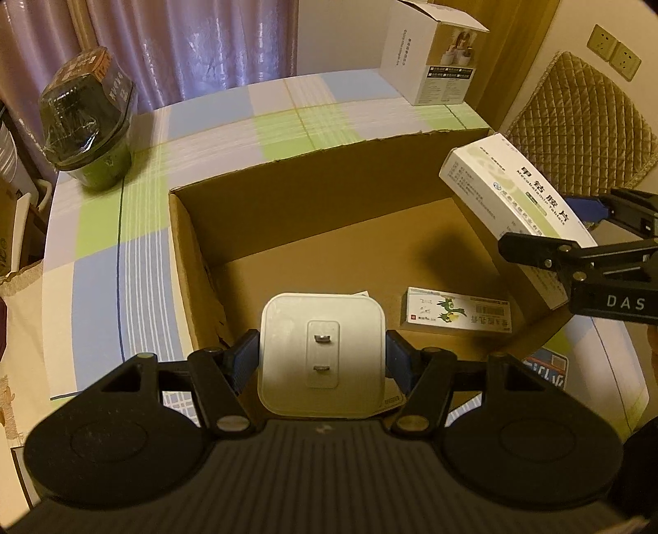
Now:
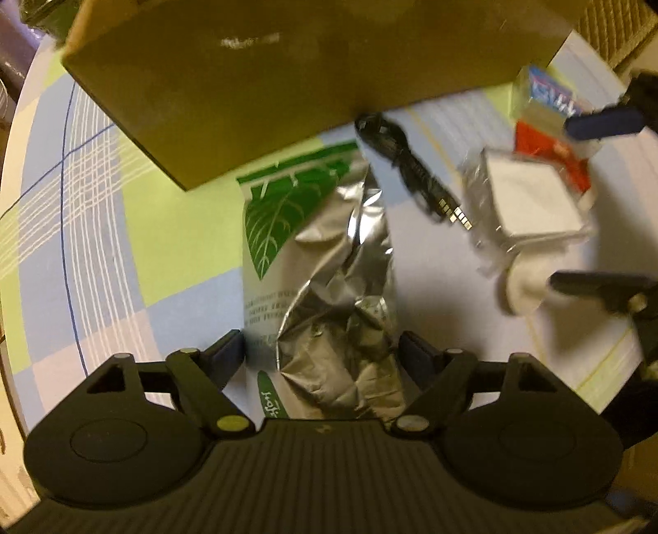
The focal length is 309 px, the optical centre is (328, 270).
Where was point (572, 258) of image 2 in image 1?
hidden
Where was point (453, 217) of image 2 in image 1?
hidden
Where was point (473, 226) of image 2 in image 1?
hidden
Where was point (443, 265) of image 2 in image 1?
hidden
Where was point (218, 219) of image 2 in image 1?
hidden
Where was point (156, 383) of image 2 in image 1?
on the gripper
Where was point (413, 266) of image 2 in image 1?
hidden
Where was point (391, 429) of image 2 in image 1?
on the gripper
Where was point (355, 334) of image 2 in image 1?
out of view
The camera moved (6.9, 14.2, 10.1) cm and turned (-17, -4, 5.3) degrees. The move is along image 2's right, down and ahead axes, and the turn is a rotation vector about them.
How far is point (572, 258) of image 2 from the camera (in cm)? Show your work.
Same point in image 1: hidden, so can't triangulate
Estimated depth ≈ 16.1 cm
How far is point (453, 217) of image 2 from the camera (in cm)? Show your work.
Same point in image 1: hidden, so can't triangulate
Estimated depth ≈ 16.4 cm
